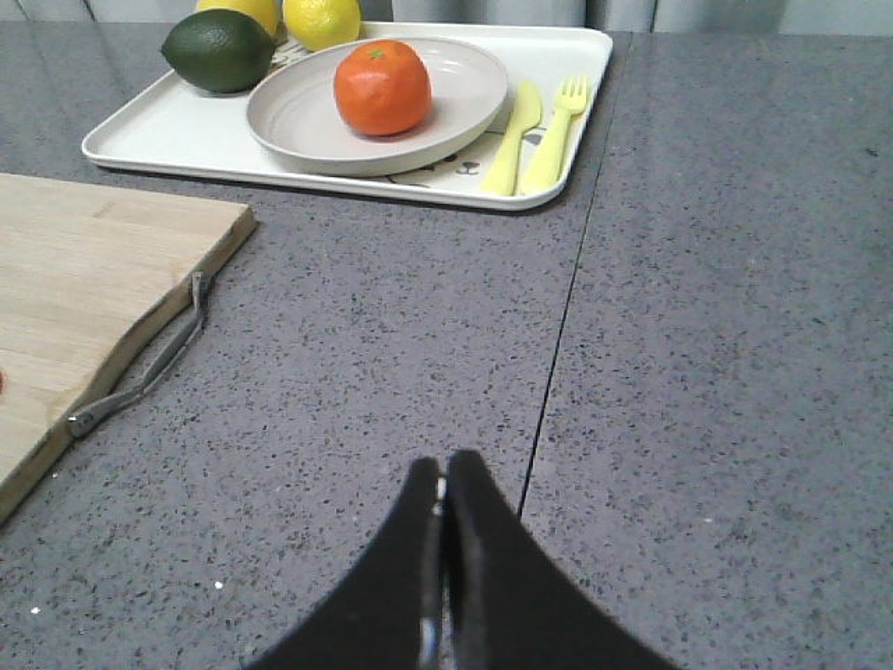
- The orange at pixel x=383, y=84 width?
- 6.7 centimetres.
